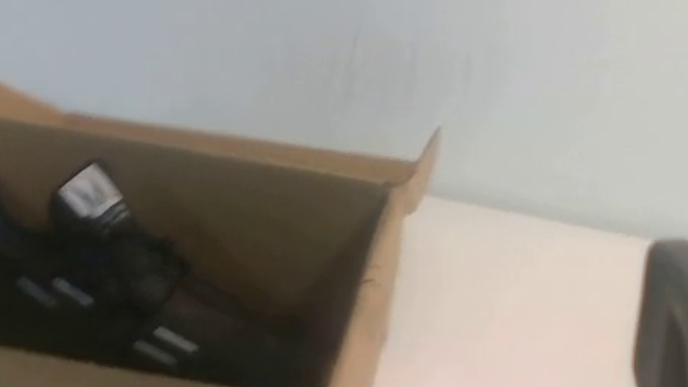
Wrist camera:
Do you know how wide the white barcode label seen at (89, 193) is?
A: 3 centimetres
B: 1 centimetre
A
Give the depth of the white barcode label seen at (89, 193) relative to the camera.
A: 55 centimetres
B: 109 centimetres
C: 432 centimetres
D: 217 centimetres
A
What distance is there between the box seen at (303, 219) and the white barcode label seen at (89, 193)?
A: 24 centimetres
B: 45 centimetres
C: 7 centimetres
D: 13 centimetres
D
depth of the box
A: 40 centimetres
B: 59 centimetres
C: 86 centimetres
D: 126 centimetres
B
